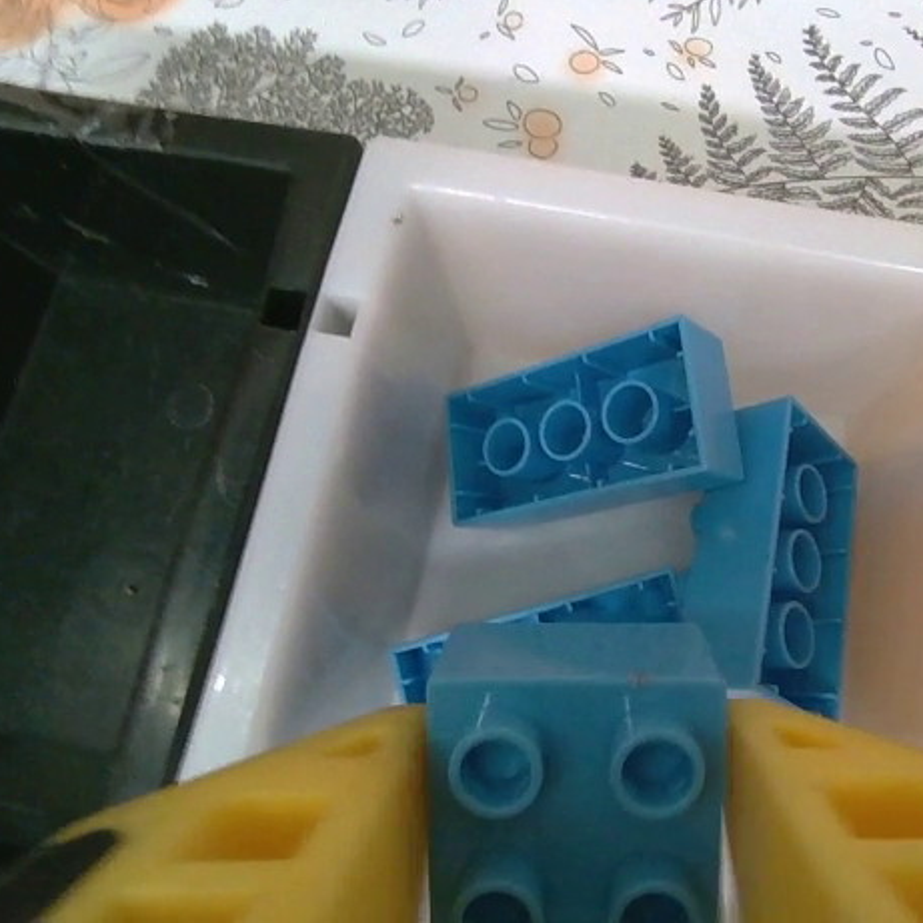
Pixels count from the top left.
### Distance the end effector must still advance to draw level with the white container at <681, 199> in cm?
6.7

### How much lateral travel brings the tool tip in line with the white container at <681, 199> in cm? Count right as positive.
+1.8

### How far from the camera would you say the blue lego at <573, 751> is in cm?
8.2

### need the TCP aimed at the white container at <681, 199>, camera frame up or down?
up

